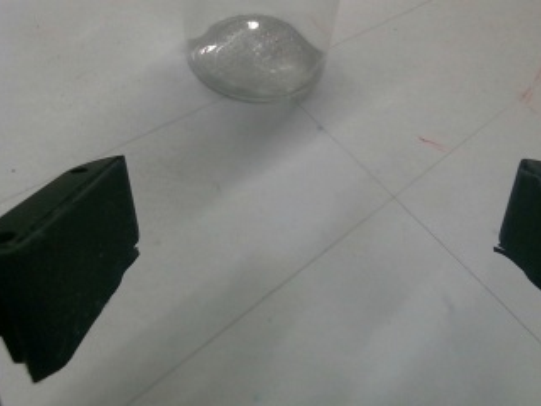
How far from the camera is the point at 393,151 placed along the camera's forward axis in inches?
6.96

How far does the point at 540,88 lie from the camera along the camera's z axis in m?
0.209

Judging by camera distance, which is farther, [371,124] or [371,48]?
[371,48]

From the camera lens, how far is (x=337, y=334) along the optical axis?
132mm

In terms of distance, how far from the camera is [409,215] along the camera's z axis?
159 millimetres

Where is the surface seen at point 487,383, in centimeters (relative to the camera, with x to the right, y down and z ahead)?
(7.8, 6.5, 12.6)

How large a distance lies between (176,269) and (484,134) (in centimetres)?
16.8

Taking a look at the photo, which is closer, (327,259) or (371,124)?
(327,259)

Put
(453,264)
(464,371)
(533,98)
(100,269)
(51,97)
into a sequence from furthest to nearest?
(533,98), (51,97), (453,264), (464,371), (100,269)

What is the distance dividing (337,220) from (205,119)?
0.261 feet

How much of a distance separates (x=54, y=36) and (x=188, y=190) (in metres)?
0.119

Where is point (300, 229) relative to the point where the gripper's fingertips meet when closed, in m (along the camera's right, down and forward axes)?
(0.000, 0.015, 0.045)

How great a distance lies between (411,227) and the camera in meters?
0.156

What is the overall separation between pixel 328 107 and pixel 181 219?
3.70 inches

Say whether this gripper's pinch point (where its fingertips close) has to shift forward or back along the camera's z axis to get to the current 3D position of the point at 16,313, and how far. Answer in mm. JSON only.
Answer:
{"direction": "back", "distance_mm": 48}

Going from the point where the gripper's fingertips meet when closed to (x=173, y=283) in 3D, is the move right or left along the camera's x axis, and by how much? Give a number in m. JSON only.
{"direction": "left", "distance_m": 0.048}

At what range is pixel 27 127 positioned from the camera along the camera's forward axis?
16.8 cm

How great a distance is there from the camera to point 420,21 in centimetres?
23.3

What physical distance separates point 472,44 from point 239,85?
0.155 meters

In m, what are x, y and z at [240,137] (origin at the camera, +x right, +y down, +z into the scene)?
(-0.014, -0.031, 0.174)

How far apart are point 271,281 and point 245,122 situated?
3.15 inches

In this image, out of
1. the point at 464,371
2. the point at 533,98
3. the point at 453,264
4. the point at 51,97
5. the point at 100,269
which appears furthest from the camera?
the point at 533,98

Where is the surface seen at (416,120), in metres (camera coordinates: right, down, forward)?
(0.077, -0.043, 0.188)

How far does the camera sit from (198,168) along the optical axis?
0.538 ft

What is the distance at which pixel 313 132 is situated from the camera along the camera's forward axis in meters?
0.179

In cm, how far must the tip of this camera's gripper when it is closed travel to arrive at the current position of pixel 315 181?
5.8

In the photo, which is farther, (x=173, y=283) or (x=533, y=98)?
(x=533, y=98)
